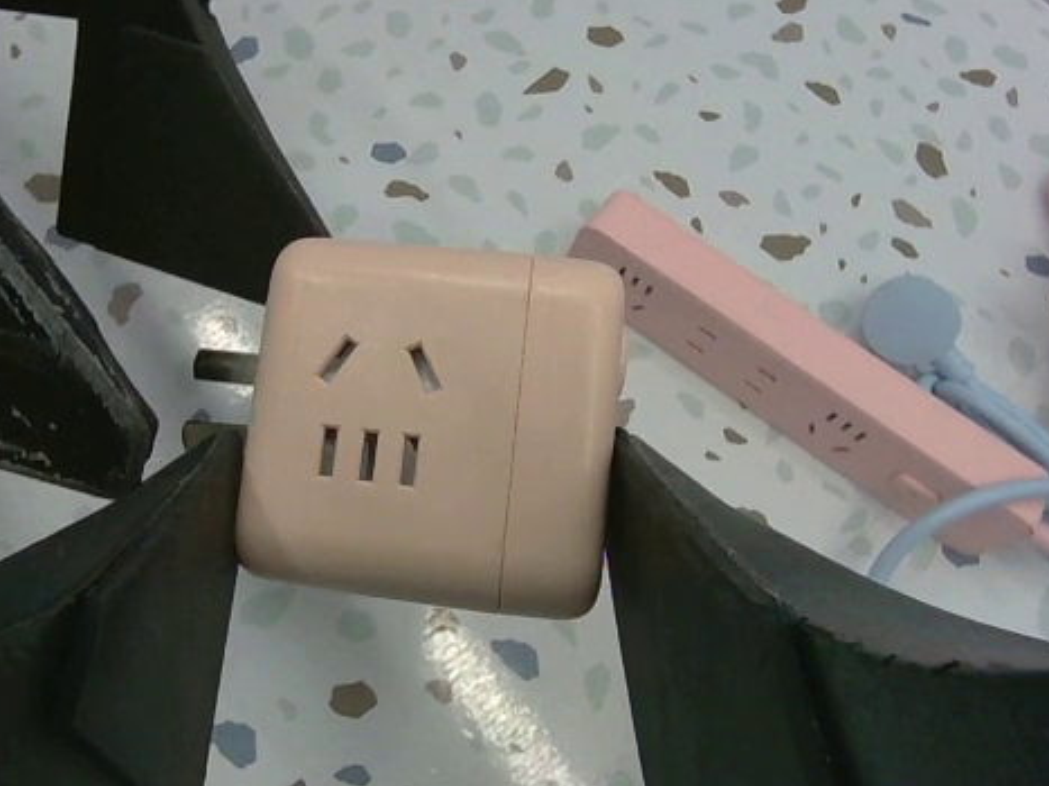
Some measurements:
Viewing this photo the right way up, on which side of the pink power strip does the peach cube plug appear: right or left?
left

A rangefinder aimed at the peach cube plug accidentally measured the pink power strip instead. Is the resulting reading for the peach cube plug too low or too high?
too high

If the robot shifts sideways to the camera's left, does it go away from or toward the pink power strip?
away from

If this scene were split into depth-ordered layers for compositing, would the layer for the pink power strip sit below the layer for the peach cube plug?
yes

